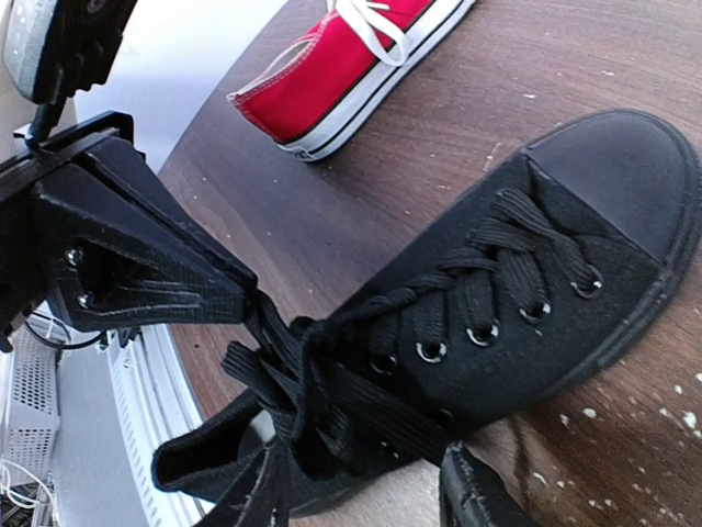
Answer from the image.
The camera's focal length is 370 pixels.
| Distance (the spot at pixel (140, 507), the loose knot at (302, 379)) | 28.8 cm |
| Distance (the spot at pixel (79, 312), the spot at pixel (577, 332)) | 16.8 cm |
| Distance (the spot at pixel (208, 348), the spot at pixel (302, 332)) | 17.6 cm |
| Distance (the spot at pixel (326, 217), the spot at pixel (160, 107)) | 45.2 cm |
| nearer to lens (the spot at pixel (208, 348) / the loose knot at (302, 379)) | the loose knot at (302, 379) |
